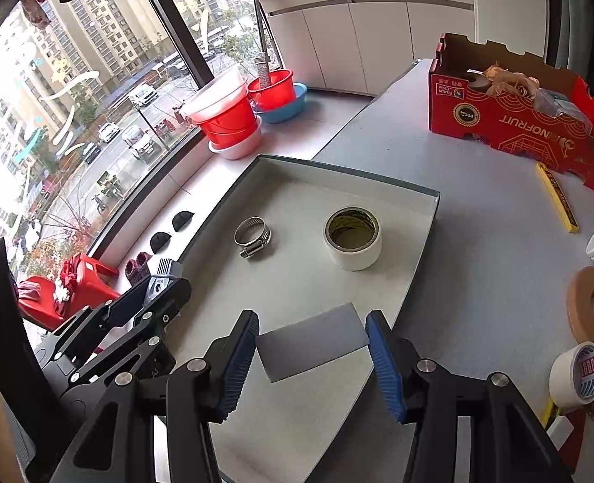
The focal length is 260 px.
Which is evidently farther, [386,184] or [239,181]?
[239,181]

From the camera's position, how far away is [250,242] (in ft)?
0.795

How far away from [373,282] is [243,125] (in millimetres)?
1211

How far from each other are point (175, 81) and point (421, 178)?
1.456 m

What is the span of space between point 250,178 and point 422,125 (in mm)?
236

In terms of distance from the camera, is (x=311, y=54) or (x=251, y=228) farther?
(x=311, y=54)

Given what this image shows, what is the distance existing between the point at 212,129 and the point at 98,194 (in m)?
0.740

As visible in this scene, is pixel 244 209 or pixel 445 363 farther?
pixel 244 209

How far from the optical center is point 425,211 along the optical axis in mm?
213

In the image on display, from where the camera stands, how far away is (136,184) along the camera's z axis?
1246 millimetres

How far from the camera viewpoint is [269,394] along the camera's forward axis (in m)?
0.178

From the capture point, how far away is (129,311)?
15.6 centimetres

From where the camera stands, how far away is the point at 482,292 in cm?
16.9

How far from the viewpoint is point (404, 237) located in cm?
21.4

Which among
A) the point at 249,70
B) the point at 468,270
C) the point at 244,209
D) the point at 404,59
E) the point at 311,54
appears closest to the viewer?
the point at 468,270

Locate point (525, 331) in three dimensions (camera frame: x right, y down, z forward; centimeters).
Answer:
(18.5, 7.2, 13.6)

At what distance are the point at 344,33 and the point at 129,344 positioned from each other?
138.7 centimetres

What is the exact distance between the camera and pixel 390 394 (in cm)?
7.1

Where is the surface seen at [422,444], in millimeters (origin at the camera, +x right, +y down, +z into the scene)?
(29, 49, 41)

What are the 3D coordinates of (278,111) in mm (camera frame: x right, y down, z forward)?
(-112, -728, 1315)

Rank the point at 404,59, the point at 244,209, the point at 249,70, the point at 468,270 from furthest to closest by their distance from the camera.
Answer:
the point at 249,70 > the point at 404,59 > the point at 244,209 > the point at 468,270

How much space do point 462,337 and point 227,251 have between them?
0.235m

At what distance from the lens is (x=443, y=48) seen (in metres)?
0.262
